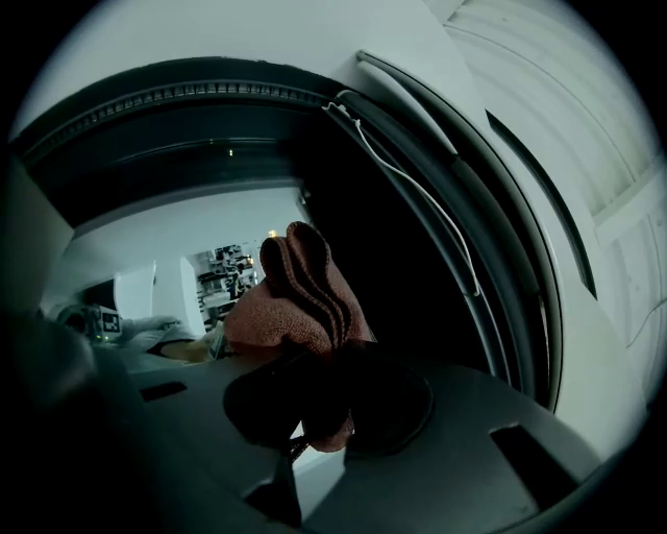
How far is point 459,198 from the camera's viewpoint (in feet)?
0.441

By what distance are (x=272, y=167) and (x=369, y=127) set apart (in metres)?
0.202

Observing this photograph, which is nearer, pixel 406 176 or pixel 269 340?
pixel 269 340

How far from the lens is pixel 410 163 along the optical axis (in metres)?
0.153

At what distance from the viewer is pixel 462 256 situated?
0.118m

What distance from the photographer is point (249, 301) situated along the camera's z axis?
0.094 metres

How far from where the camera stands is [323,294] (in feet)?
0.327

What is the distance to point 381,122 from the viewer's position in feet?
0.567

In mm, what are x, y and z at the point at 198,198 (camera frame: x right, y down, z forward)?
(-283, -133, 251)

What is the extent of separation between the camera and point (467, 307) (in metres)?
0.112

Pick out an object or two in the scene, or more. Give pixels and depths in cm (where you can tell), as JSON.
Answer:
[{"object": "thin cable", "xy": [420, 188]}, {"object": "folded reddish-pink cloth", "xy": [297, 302], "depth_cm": 9.8}]

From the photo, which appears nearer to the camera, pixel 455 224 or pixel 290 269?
pixel 290 269

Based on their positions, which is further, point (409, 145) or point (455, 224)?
point (409, 145)

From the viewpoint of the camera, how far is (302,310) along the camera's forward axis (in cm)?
9.6

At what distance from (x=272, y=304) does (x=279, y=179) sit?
0.319 m

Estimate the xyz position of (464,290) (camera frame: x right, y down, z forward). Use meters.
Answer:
(0.113, 0.024, 0.114)

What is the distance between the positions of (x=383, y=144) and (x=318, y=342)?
0.226 meters

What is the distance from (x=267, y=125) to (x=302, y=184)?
6.62 inches
